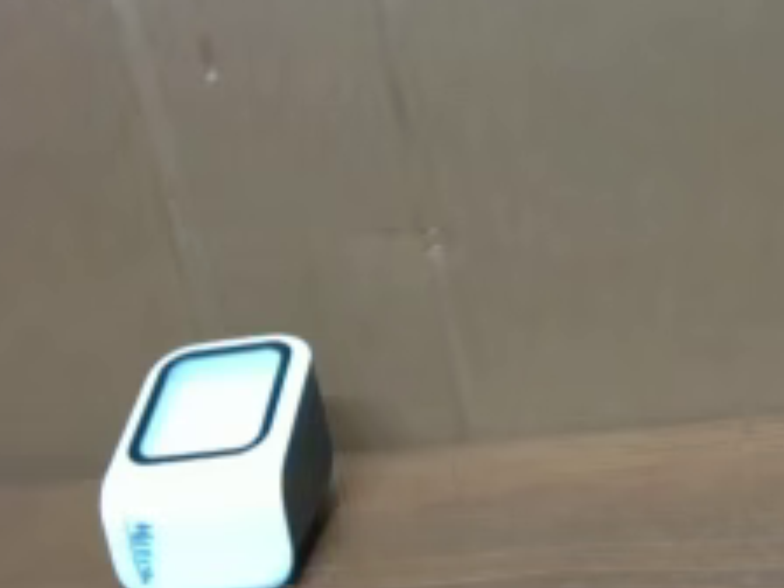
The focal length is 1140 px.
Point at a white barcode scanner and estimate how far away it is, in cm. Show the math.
Pixel: (222, 467)
Endpoints: (105, 482), (334, 456)
Size in the image = √((334 - 105)² + (482 - 456)²) = 230 px
Actual size ≈ 11.4 cm
Distance from the camera = focal length · actual size / size in the image = 1140 · 11.4 / 230 = 56.5 cm
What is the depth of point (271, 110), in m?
0.607
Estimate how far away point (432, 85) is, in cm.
58.7
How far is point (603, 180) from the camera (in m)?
0.594
